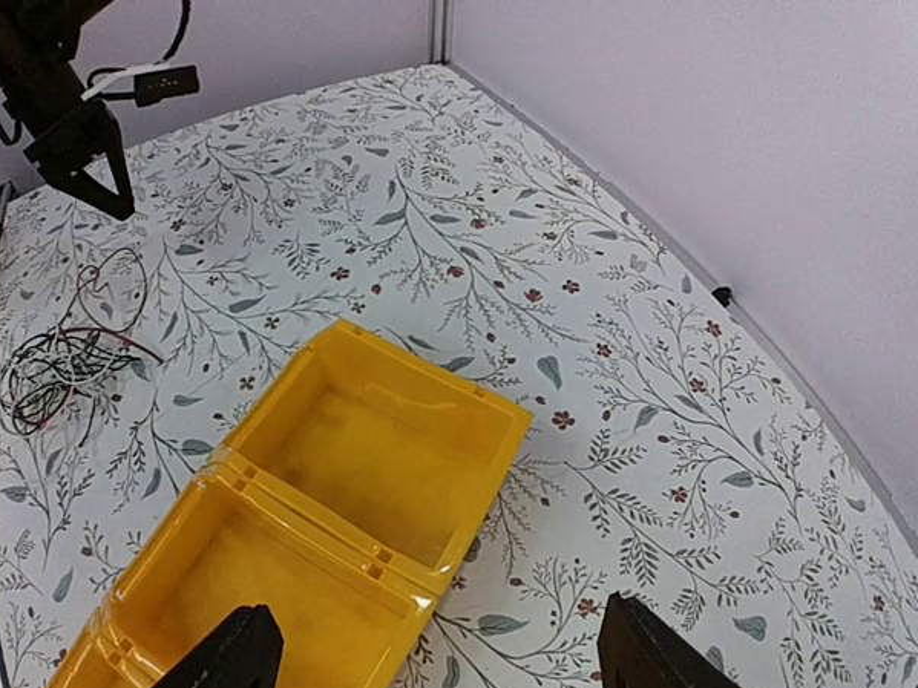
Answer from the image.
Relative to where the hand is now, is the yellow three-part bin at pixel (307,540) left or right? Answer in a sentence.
It's left for the yellow three-part bin at pixel (307,540).

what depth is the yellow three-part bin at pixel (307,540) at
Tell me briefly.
Around 253 mm.

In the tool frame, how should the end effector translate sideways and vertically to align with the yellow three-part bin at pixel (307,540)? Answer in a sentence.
To line the gripper up with the yellow three-part bin at pixel (307,540) in its own frame, it should move 63 mm left and 102 mm down.

